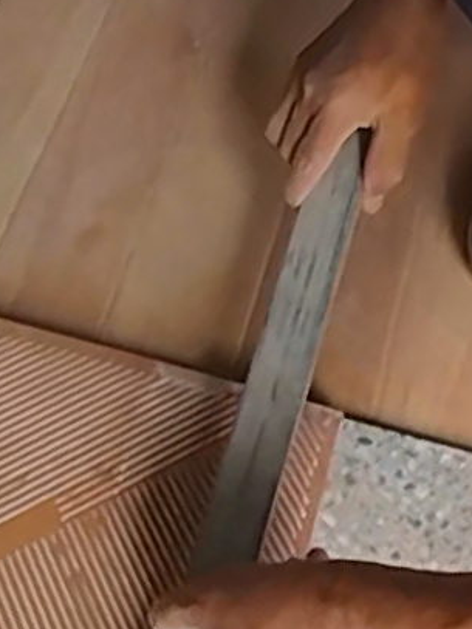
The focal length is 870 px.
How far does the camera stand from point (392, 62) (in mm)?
527

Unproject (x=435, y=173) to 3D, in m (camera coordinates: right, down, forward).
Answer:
(0.153, -0.108, 0.660)

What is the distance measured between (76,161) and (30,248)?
81mm

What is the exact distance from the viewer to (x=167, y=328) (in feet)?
2.021

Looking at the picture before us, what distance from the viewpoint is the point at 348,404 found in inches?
23.17

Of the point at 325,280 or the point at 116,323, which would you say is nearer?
the point at 325,280

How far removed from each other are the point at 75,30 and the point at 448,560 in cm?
51.2

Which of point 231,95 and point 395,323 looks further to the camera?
point 231,95

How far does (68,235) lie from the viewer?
2.120 feet

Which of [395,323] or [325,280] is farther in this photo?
[395,323]

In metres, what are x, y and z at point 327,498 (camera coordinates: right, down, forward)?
(0.058, 0.116, 0.556)

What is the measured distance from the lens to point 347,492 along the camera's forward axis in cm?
55.9

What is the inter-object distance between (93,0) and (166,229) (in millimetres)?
241

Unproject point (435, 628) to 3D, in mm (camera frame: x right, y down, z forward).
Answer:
(78, 123, 345)

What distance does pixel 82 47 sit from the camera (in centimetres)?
71.9

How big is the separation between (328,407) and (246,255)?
0.430 feet

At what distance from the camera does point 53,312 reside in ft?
2.037

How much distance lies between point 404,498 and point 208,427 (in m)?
0.133

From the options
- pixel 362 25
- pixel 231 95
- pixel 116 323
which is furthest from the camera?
pixel 231 95

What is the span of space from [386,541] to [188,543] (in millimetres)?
123

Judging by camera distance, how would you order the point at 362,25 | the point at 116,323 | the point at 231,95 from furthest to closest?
the point at 231,95, the point at 116,323, the point at 362,25

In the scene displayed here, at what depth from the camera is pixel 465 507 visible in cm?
55.4

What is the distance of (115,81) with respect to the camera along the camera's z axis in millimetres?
699
